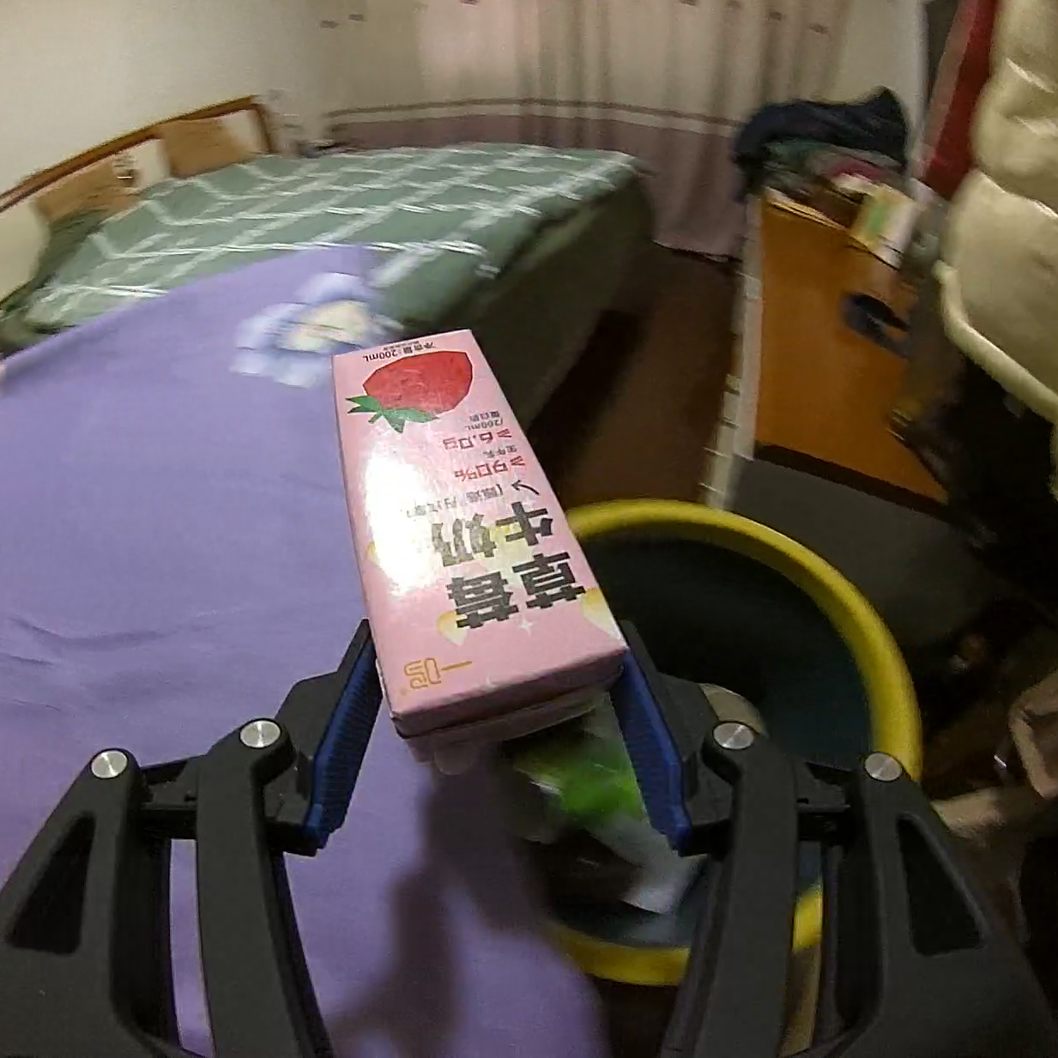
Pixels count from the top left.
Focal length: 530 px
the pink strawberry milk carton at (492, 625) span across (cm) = 4.6
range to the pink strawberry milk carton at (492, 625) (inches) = 3.9
